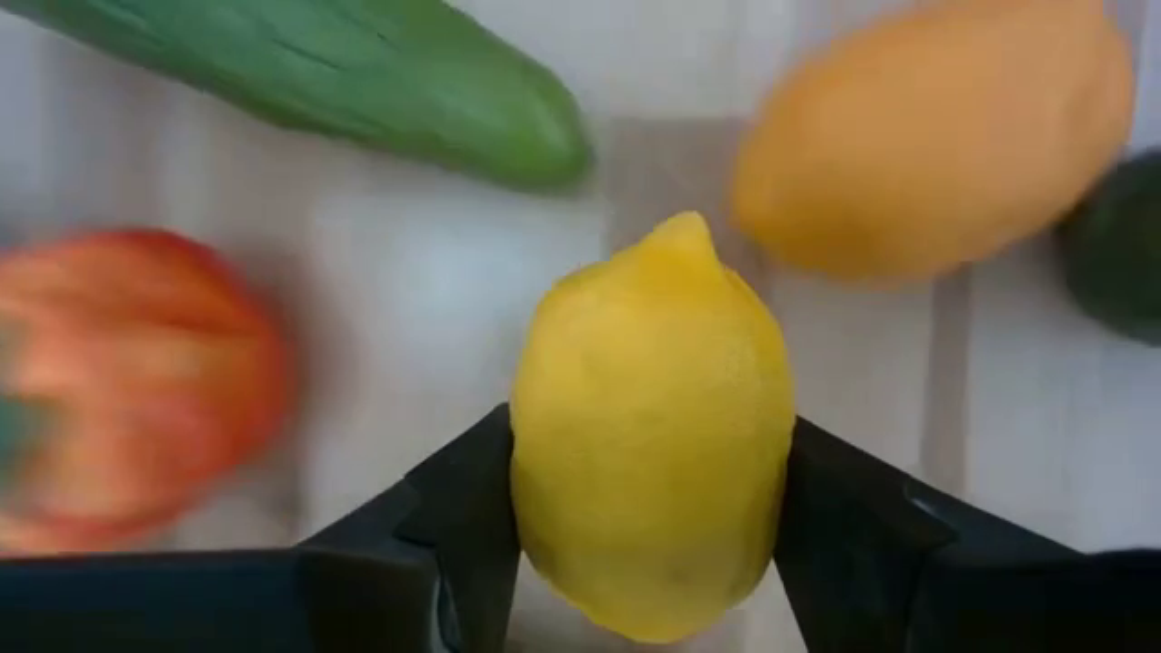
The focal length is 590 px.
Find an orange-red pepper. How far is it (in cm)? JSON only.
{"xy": [126, 392], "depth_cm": 12.3}
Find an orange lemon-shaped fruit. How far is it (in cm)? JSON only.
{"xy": [935, 135], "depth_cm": 11.5}
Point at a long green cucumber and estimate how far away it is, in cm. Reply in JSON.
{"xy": [345, 66], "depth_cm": 13.8}
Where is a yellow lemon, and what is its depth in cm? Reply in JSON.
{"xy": [655, 427], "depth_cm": 8.3}
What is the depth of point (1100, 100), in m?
0.112
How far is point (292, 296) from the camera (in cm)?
17.9
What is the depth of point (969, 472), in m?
0.164
